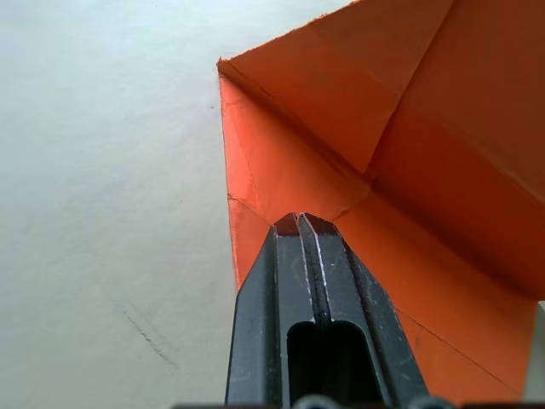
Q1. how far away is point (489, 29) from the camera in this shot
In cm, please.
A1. Around 7.2 centimetres.

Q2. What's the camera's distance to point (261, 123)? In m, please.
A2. It's roughly 0.128 metres from the lens.

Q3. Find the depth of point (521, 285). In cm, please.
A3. Estimated at 11.5 centimetres.

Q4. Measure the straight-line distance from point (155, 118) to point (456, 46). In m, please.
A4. My estimate is 0.098 metres.

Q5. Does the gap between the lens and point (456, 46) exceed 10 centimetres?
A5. no

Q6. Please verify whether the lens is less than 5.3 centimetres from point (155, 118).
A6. no

